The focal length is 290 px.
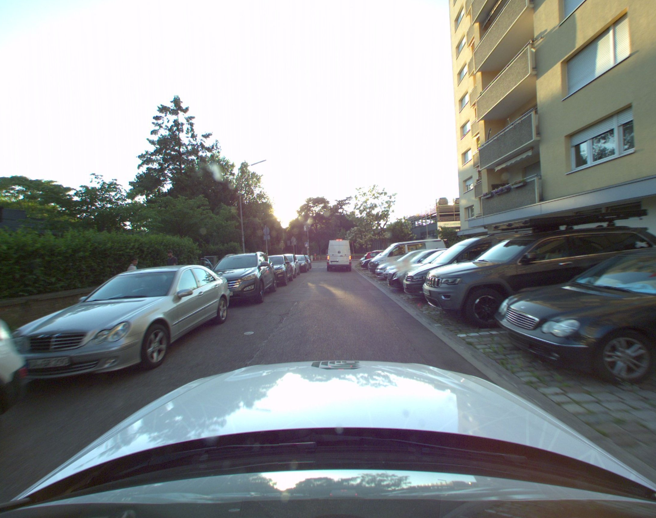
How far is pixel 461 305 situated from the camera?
5.89 meters

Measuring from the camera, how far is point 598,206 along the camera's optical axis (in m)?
9.74

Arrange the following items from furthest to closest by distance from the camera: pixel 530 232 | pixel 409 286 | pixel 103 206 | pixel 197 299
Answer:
pixel 103 206 > pixel 409 286 > pixel 530 232 > pixel 197 299

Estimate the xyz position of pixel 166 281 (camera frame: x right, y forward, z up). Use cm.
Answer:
(-390, 713, -52)

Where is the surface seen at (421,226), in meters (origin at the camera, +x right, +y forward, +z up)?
(18.98, 58.93, 6.46)

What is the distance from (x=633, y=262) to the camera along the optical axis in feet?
13.2

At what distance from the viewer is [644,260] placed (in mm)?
4520

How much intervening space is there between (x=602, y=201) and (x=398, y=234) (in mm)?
52307

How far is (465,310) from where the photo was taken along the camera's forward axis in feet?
18.8

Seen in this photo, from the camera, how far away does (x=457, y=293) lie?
574 cm

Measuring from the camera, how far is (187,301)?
5245 mm

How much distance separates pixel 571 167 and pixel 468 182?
64.0ft

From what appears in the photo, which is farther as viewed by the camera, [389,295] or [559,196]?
[559,196]

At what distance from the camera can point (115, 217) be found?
1441 cm

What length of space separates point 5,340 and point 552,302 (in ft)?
19.2

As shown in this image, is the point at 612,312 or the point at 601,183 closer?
the point at 612,312

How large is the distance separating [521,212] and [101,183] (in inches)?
739

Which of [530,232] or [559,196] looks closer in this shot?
[530,232]

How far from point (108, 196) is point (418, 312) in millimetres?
17106

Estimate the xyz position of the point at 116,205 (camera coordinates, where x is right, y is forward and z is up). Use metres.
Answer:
(-11.23, 15.62, 2.85)

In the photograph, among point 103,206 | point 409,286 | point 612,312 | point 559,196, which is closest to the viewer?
point 612,312

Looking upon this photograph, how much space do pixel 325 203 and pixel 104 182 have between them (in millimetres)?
59181

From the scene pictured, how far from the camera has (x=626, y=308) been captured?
3.29 m
